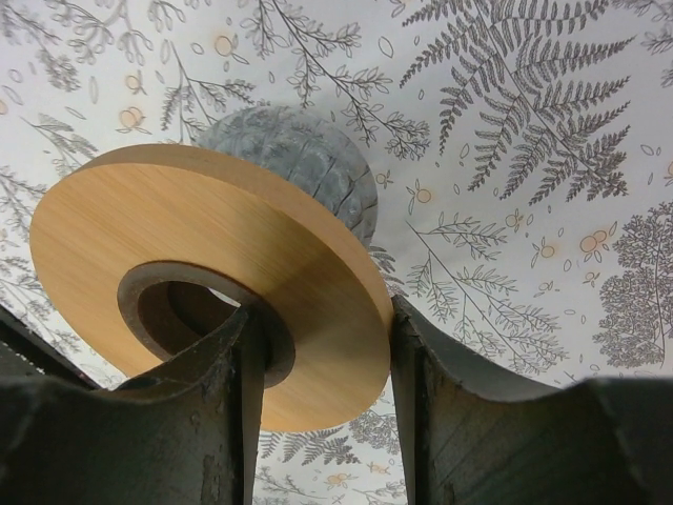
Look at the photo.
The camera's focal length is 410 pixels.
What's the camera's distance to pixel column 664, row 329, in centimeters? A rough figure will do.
Its depth is about 28 centimeters.
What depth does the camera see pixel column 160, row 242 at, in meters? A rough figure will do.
Approximately 0.11 meters.
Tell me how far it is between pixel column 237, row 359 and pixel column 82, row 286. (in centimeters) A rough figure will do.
That's roughly 7 centimeters.
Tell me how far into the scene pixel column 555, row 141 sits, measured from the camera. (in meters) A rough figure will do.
Maybe 0.22 meters.
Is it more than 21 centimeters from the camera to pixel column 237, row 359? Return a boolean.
False
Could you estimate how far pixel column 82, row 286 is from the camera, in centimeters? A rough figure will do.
Maybe 13 centimeters.
